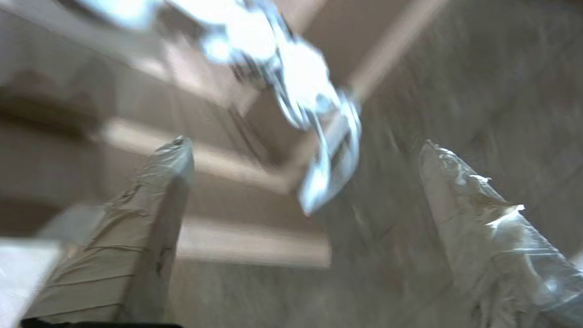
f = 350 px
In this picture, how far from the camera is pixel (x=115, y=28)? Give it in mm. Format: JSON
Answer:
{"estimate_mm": 290}
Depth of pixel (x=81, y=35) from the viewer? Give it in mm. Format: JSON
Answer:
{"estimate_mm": 273}
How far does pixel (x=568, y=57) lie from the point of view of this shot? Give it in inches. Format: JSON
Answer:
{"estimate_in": 13.0}
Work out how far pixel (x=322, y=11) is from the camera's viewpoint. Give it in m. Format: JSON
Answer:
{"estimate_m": 0.386}
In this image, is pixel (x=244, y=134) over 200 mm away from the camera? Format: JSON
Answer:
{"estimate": true}
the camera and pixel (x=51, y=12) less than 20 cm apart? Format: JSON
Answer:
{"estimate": false}
